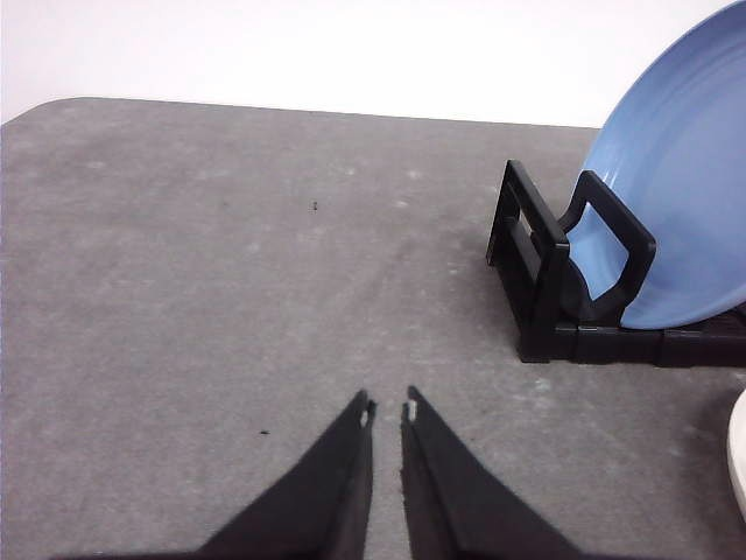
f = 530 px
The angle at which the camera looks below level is 33°.
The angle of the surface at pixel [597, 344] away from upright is 1°.
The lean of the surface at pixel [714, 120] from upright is 18°.
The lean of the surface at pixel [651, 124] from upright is 18°.
